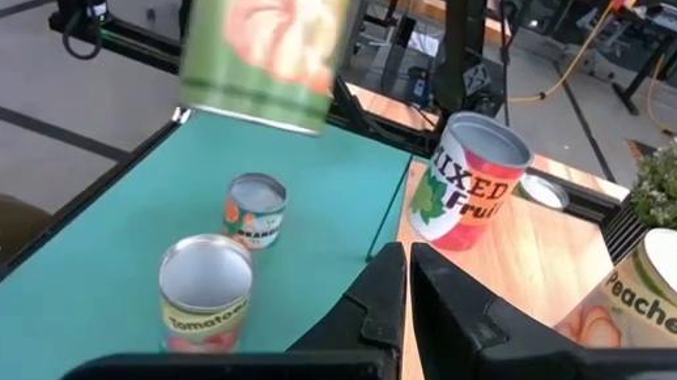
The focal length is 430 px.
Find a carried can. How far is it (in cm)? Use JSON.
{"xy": [267, 39], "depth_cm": 16.8}
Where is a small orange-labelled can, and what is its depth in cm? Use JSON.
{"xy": [254, 209], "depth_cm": 41.5}
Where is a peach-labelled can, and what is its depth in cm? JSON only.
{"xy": [667, 293], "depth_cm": 20.4}
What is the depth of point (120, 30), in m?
0.676
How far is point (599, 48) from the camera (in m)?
4.132
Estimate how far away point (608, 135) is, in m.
3.282
